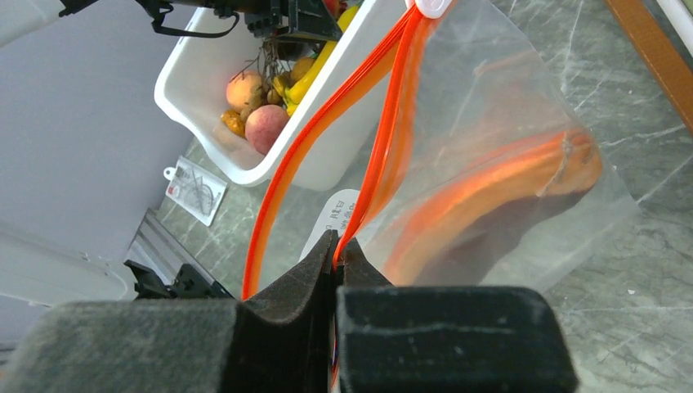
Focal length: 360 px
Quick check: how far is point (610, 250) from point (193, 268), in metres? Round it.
0.57 m

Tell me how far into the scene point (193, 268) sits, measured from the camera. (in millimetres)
591 mm

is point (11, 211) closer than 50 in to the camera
yes

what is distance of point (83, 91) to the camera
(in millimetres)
573 mm

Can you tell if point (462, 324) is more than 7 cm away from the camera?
no

